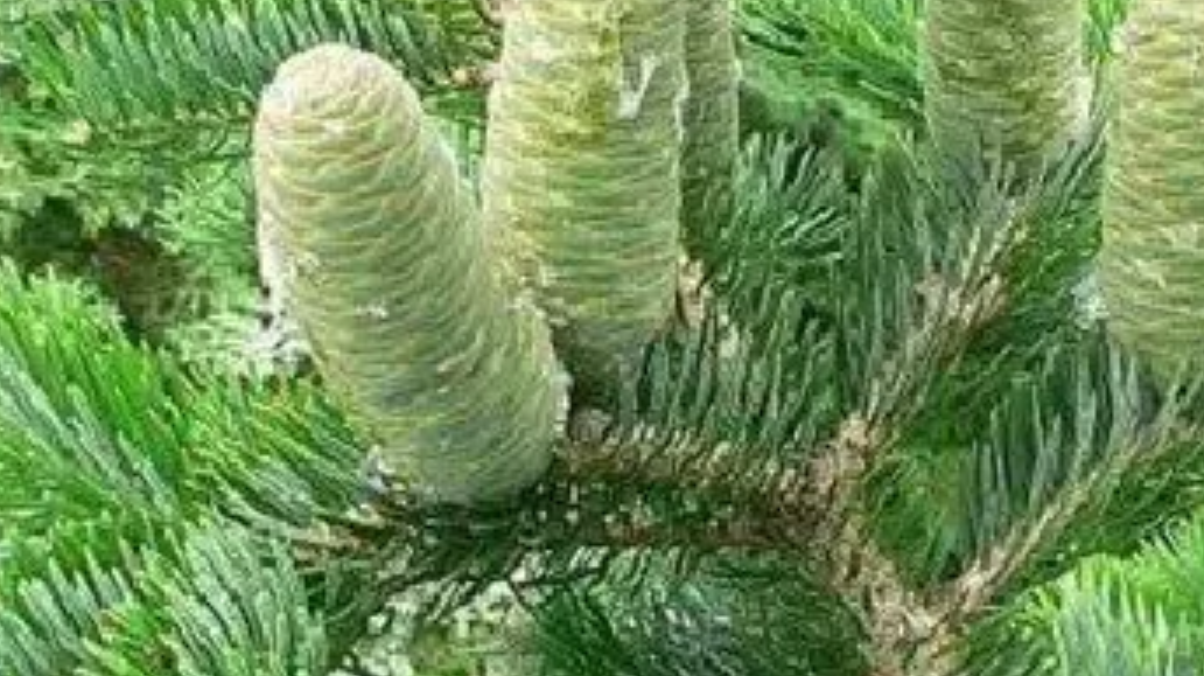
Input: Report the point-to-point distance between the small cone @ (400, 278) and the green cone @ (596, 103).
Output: 72 millimeters
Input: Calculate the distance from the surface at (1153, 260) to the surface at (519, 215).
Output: 163 millimeters
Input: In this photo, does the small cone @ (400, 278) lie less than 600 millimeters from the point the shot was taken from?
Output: no
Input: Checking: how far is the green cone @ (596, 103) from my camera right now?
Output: 810 millimeters
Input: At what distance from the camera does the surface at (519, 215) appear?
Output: 831 millimeters
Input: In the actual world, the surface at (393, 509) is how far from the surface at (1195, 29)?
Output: 229 millimeters
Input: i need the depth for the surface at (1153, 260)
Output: 875 millimeters
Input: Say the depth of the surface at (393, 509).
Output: 841 millimeters
